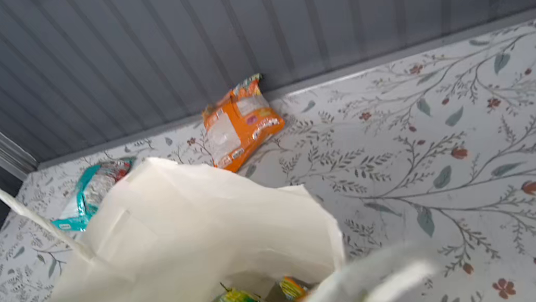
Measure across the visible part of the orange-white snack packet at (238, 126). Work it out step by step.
Actual size ≈ 11.7 cm
Opposite edges: (208, 149), (268, 104)
Apparent size = sqrt((268 - 208)^2 + (149 - 104)^2) = 75 px
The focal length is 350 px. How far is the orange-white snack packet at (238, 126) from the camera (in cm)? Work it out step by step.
Depth = focal length * actual size / apparent size = 350 * 11.7 / 75 = 54.6 cm
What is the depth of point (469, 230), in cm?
36.0
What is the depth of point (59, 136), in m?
0.835
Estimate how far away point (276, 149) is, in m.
0.541
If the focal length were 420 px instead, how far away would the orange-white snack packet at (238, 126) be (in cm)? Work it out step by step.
Depth = focal length * actual size / apparent size = 420 * 11.7 / 75 = 65.5 cm
